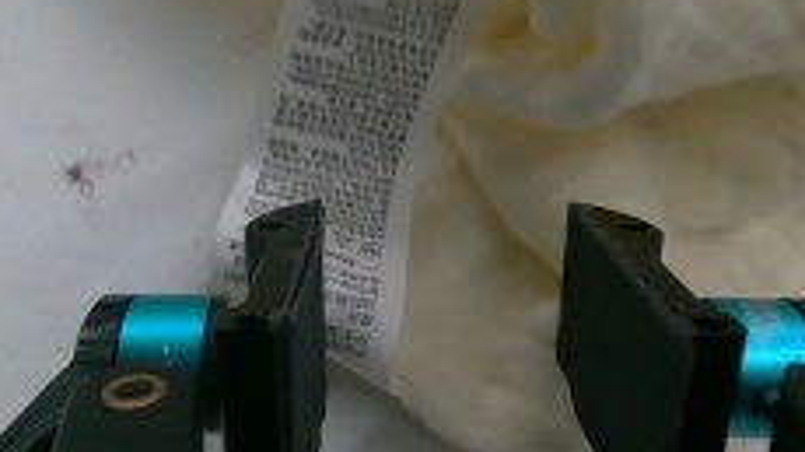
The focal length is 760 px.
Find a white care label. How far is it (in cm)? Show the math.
Pixel: (383, 8)
Opposite edges: (257, 131), (416, 172)
Span in pixels = √((416 - 257)² + (172 - 131)²) = 164 px
Real span ≈ 2.5 cm
Distance = focal length · real span / span in pixels = 760 · 2.5 / 164 = 11.6 cm
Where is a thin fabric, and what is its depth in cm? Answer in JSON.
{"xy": [684, 120], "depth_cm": 12.3}
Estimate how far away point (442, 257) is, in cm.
13.0
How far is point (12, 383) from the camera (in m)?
0.119
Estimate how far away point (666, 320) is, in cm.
7.4
